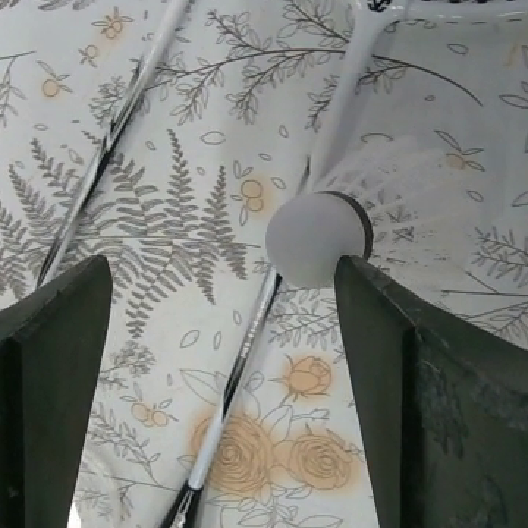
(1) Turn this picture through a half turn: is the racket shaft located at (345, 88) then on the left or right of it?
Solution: Left.
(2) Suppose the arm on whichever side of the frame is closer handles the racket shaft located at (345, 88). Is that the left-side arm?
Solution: No.
